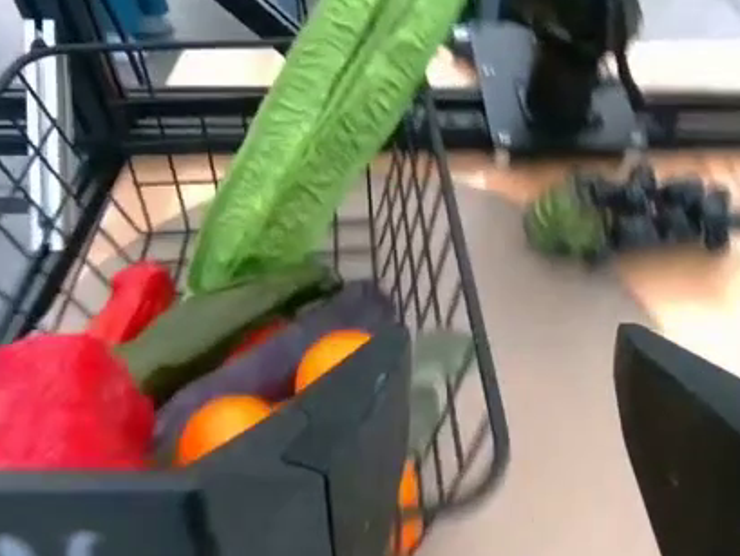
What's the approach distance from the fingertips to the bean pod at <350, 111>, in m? Around 0.218 metres forward.
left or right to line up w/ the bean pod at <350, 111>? I'm going with left.
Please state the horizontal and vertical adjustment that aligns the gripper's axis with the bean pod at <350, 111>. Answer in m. It's 0.063 metres left and 0.023 metres up in the gripper's frame.
